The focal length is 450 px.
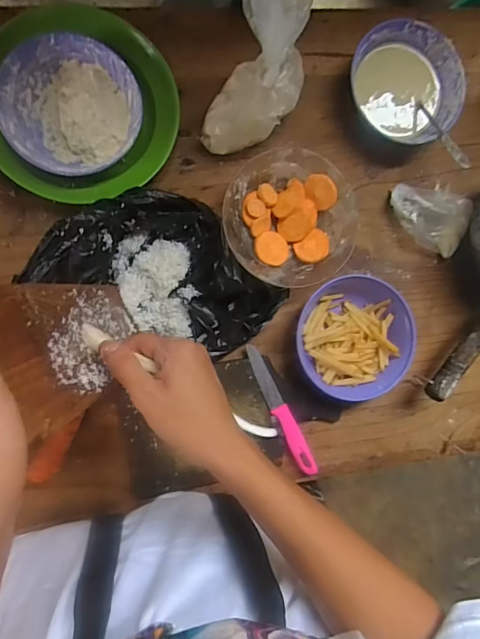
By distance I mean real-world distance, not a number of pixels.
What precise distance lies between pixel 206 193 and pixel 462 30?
0.479 metres

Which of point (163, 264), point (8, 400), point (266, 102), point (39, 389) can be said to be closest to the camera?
point (8, 400)

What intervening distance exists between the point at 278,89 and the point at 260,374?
0.321 meters

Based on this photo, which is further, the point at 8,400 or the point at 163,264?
the point at 163,264

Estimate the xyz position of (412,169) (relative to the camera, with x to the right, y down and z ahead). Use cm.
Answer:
(24.1, -21.0, 63.5)

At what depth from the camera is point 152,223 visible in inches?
20.57

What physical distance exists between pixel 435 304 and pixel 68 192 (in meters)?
0.502

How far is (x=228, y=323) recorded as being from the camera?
0.538m

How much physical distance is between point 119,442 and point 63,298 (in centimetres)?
24.2

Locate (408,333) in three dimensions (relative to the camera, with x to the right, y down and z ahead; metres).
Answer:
(0.213, 0.018, 0.574)

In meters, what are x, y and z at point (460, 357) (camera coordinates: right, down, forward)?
(0.274, 0.047, 0.565)

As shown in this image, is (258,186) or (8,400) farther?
(258,186)

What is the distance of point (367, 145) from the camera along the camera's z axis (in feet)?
2.037

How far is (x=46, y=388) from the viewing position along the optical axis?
0.275 meters

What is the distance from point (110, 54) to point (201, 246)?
0.235 m

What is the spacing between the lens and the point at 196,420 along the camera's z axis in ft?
1.088

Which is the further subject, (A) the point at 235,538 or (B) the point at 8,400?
(A) the point at 235,538

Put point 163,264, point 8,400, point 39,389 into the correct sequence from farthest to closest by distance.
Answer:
point 163,264, point 39,389, point 8,400

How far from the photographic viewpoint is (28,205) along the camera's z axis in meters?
0.528

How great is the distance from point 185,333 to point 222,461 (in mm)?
238

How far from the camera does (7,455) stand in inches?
7.45

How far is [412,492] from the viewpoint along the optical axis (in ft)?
5.515

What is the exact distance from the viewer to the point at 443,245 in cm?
63.1
